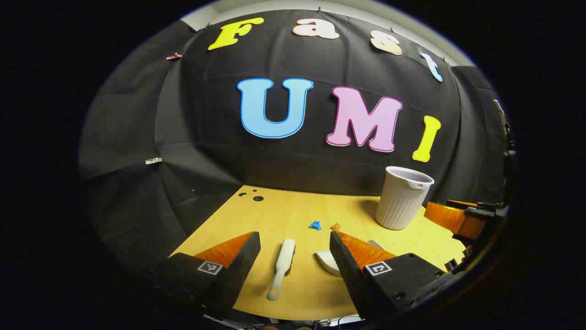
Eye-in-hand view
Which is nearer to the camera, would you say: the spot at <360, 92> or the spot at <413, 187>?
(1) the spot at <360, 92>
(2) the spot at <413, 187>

2

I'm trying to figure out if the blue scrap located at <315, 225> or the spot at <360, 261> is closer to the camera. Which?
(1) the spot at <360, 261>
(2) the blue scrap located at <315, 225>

1

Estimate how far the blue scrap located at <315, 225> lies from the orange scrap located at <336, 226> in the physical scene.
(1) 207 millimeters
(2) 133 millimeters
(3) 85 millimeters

3

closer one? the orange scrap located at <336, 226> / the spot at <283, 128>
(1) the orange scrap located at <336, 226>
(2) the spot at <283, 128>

1

